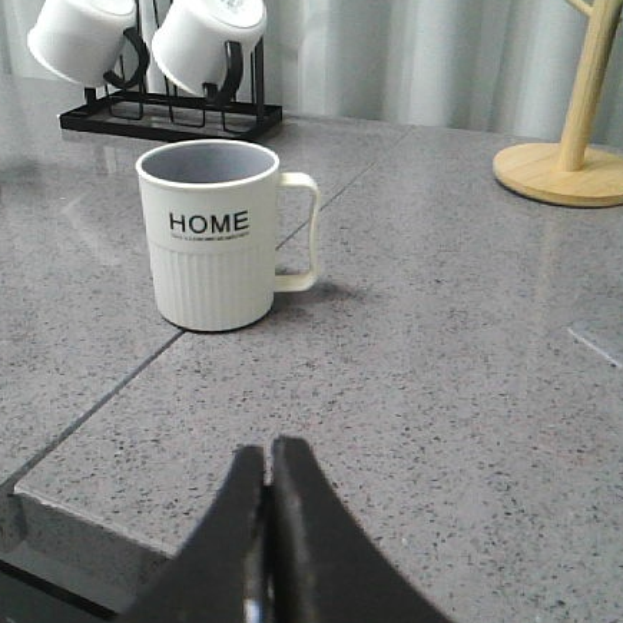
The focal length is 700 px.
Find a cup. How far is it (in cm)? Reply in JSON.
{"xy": [209, 191], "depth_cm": 37.5}
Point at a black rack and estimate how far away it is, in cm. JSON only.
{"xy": [168, 116], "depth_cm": 82.1}
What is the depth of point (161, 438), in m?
0.346
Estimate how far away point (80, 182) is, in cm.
65.4
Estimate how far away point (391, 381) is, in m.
0.382
